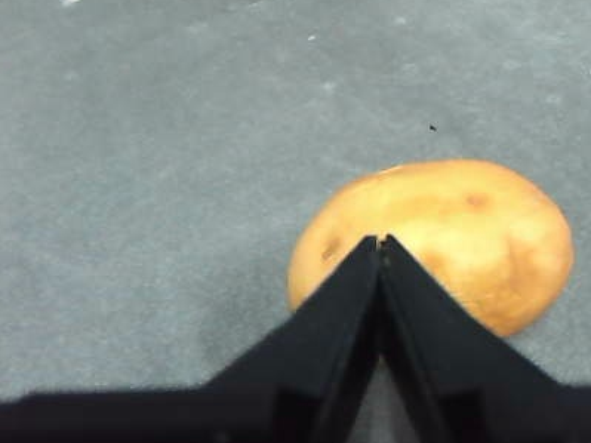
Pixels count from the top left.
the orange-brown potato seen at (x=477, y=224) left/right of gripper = right
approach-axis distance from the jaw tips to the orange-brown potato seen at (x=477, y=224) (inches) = 2.7
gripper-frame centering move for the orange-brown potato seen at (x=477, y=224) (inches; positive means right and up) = 1.1, -1.0
